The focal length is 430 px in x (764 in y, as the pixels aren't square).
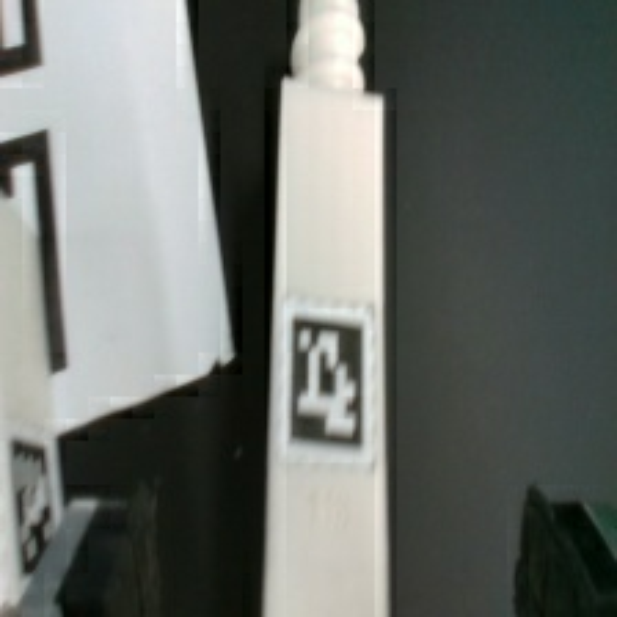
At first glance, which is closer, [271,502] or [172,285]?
[271,502]

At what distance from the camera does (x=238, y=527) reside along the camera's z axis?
13.7 centimetres

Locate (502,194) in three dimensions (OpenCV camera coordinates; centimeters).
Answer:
(7.3, -2.4, 16.7)

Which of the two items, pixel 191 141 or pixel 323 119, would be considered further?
pixel 191 141

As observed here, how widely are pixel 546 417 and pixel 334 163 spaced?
0.09 metres

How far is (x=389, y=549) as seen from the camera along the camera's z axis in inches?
5.58

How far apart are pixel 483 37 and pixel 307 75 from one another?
0.277 ft

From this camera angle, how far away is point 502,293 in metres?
0.16

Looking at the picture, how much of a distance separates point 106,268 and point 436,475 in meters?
0.12

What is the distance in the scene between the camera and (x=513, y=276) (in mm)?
162

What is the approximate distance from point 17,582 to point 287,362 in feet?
0.23

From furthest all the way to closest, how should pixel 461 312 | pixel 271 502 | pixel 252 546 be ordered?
pixel 461 312, pixel 252 546, pixel 271 502

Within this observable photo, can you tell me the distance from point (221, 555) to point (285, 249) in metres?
0.06

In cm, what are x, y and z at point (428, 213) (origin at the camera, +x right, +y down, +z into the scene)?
(4.3, -1.9, 16.2)

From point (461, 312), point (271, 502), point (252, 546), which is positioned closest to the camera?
point (271, 502)

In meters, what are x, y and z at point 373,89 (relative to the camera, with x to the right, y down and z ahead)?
(0.023, -0.046, 0.168)

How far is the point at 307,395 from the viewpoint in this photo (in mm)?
116

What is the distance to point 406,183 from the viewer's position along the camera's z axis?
0.535ft

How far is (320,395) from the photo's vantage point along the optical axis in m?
0.12

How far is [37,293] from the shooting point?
137 mm

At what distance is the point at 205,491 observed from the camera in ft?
0.45

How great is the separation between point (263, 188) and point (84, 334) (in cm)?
6.5
